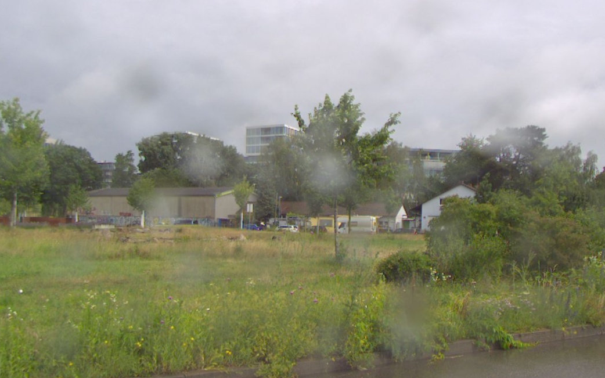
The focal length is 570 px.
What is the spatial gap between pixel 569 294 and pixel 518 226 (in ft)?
19.7

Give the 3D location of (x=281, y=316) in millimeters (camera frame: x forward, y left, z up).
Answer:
(6217, 234, -1343)

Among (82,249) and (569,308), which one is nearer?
(569,308)

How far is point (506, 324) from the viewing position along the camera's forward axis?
823 centimetres

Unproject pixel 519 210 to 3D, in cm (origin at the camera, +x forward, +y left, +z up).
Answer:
(1560, -578, -57)

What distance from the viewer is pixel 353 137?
18.3 metres

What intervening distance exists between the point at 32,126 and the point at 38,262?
686 inches

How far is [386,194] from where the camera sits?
5231 cm

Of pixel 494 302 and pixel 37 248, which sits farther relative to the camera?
pixel 37 248

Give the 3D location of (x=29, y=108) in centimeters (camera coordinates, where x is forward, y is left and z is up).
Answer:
(2925, 1422, 402)

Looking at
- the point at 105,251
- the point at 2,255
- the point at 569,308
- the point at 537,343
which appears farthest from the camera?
the point at 105,251

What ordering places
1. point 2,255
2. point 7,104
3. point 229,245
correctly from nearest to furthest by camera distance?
1. point 2,255
2. point 229,245
3. point 7,104

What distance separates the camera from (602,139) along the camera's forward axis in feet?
63.4

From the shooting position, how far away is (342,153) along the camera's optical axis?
55.3ft

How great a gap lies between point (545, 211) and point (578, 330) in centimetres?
745

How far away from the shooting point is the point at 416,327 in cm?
688

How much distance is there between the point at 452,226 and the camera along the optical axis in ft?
50.9

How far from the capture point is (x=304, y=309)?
6368 millimetres

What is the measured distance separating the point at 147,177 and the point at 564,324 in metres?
66.2

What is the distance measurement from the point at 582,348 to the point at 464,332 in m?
2.68

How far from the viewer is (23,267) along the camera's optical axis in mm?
12122

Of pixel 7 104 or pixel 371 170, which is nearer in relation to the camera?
pixel 371 170

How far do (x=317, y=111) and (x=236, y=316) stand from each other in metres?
12.7
